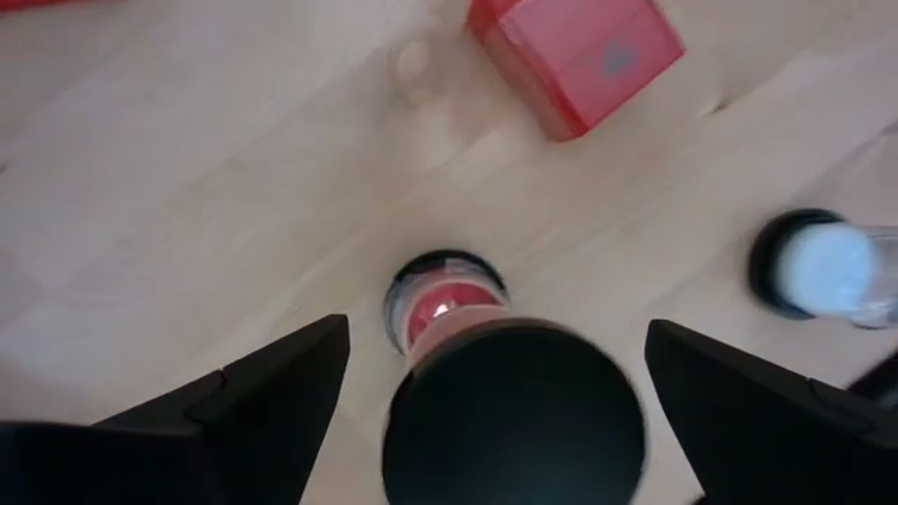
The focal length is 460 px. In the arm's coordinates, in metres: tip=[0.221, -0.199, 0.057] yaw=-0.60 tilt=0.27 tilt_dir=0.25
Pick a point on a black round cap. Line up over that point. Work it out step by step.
Black round cap: pixel (515, 429)
Going straight down, the gripper lands at: (495, 336)
Error right in the image ≈ -0.007 m, ignoring height (the point only appears right of the landing spot because of the viewpoint)
Error up in the image ≈ -0.002 m
Image right, in the arm's axes = (cos(yaw), sin(yaw)) = (cos(-0.60), sin(-0.60)) = (0.825, -0.565)
Image up, in the arm's axes = (-sin(yaw), cos(yaw)) = (0.565, 0.825)
Move = error right × image right + error up × image up = -0.007 × (0.825, -0.565) + (-0.002) × (0.565, 0.825) = (-0.007, 0.002) m
Target = tip + move = (0.221, -0.199) + (-0.007, 0.002) = (0.214, -0.197) m
Length of the move = √((-0.007)² + 0.002²) = 0.007 m
Lined up before the move (within 0.02 m)? 0.007 < 0.02, so yes
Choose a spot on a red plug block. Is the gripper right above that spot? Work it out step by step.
Red plug block: pixel (581, 51)
Going straight down, the gripper lands at: (495, 336)
Error right in the image ≈ 0.037 m
Error up in the image ≈ 0.077 m
Image right, in the arm's axes = (cos(yaw), sin(yaw)) = (cos(-0.60), sin(-0.60)) = (0.825, -0.565)
Image up, in the arm's axes = (-sin(yaw), cos(yaw)) = (0.565, 0.825)
Move = error right × image right + error up × image up = 0.037 × (0.825, -0.565) + 0.077 × (0.565, 0.825) = (0.074, 0.043) m
Target = tip + move = (0.221, -0.199) + (0.074, 0.043) = (0.295, -0.156) m
Length of the move = √(0.074² + 0.043²) = 0.086 m
Lined up (within 0.02 m)? 0.086 ≥ 0.02, so no
